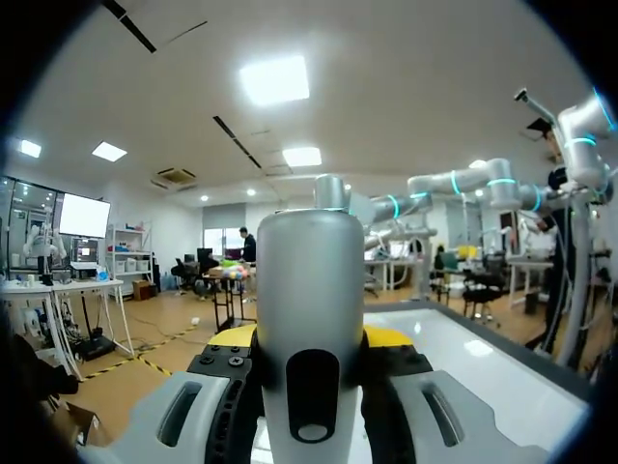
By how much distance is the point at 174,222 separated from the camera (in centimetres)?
452.6

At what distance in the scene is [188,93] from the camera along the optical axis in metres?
1.42

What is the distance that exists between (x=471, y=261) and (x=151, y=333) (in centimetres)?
587.9

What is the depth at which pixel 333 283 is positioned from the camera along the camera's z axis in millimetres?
74

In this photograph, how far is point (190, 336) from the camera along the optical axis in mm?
1894

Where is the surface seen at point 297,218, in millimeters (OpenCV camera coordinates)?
(-6, -8, 77)

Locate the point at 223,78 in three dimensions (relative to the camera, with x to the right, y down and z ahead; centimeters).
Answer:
(-87.2, -154.7, 137.4)

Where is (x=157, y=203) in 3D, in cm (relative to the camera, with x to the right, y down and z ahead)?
(-388.7, -88.9, 395.9)

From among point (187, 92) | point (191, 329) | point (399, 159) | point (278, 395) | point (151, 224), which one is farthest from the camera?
point (151, 224)

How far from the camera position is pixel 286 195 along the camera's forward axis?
5.12 meters

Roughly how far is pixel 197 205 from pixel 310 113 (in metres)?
4.44

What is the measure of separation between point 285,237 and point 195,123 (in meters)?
2.81

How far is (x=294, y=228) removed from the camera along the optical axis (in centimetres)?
7.6

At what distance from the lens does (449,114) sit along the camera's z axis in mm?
1818

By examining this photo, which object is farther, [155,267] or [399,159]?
[155,267]

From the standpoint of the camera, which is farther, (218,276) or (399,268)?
(399,268)

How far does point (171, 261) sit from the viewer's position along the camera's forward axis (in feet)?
14.41

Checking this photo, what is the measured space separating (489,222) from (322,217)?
5682 millimetres

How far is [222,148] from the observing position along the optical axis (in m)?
2.74

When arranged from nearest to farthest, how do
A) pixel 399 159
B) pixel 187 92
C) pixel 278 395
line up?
pixel 278 395 < pixel 187 92 < pixel 399 159

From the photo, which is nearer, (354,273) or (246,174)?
(354,273)

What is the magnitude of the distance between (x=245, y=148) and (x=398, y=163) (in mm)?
2732

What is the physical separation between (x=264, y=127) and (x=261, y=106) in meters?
0.42
